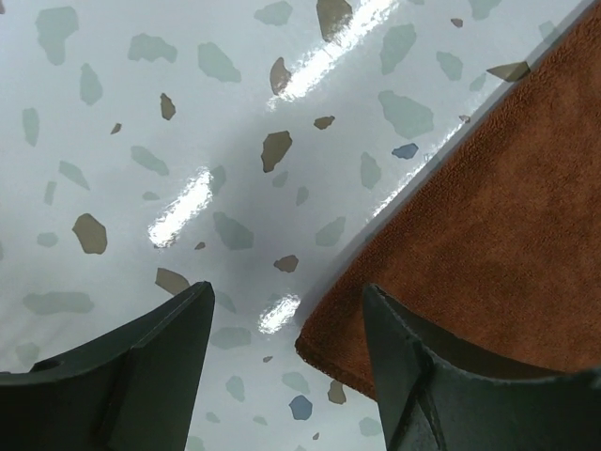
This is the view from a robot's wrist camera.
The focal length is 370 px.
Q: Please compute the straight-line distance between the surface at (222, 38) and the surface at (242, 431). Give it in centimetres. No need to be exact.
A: I'd say 19 cm.
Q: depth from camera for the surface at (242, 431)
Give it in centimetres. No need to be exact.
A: 20 cm or so.
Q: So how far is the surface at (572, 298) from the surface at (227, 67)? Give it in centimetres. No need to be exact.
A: I'd say 19 cm.
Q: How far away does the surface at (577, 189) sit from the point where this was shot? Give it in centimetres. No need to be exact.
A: 16 cm.
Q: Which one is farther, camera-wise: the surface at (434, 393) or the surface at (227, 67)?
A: Farther: the surface at (227, 67)
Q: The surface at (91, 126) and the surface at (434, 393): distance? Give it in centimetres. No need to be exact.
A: About 16 cm, straight-line.
